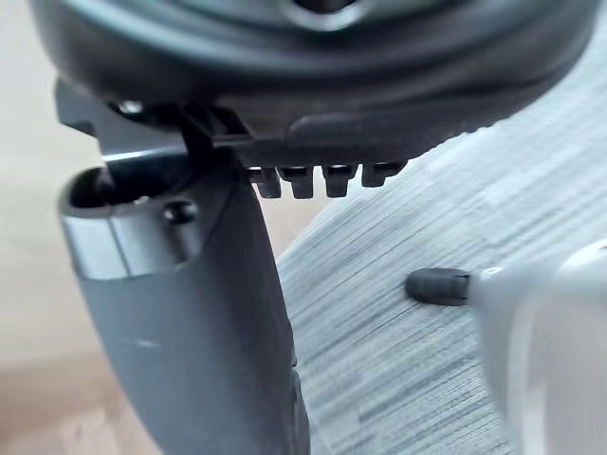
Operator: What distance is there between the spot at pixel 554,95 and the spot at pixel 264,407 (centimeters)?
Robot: 73.4
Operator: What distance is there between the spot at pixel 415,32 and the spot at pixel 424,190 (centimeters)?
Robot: 60.0
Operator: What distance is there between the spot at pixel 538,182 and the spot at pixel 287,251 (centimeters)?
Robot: 51.9
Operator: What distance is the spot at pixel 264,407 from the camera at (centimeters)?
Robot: 6.3
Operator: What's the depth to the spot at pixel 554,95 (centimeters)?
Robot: 53.7
